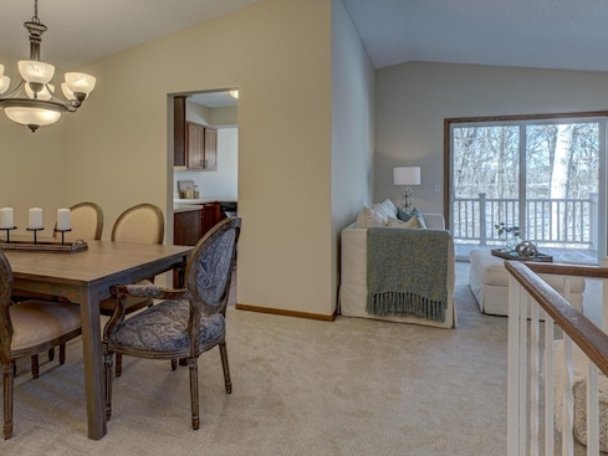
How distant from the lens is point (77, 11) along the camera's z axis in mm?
3328

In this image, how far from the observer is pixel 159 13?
3454mm

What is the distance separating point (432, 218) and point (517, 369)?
424cm

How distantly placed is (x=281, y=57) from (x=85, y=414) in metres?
2.89

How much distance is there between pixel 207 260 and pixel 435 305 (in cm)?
201

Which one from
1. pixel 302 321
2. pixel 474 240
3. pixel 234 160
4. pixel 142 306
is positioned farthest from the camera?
pixel 234 160

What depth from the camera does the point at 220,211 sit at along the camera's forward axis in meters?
5.80

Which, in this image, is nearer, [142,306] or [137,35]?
[142,306]

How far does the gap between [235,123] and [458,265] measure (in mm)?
3935

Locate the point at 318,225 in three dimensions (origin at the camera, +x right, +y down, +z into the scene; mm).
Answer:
(125, -24, 3367)

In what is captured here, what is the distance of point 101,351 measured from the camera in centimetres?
185

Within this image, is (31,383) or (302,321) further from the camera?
(302,321)

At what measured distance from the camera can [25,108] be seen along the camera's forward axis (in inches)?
93.7

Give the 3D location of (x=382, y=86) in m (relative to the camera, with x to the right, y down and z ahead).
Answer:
(1.17, -2.12, 5.94)

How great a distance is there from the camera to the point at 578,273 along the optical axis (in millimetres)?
1247

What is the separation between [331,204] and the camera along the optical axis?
3354 millimetres

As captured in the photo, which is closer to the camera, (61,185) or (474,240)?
(61,185)

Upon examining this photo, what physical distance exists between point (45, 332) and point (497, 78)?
19.0 feet

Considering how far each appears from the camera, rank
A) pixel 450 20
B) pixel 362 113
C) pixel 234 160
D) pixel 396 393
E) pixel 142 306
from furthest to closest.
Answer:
1. pixel 234 160
2. pixel 362 113
3. pixel 450 20
4. pixel 142 306
5. pixel 396 393

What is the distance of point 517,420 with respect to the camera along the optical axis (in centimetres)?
131

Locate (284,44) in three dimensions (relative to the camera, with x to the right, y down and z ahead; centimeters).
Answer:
(-17, -157, 340)

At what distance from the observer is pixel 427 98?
18.9 ft

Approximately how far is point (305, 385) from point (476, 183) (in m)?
4.69
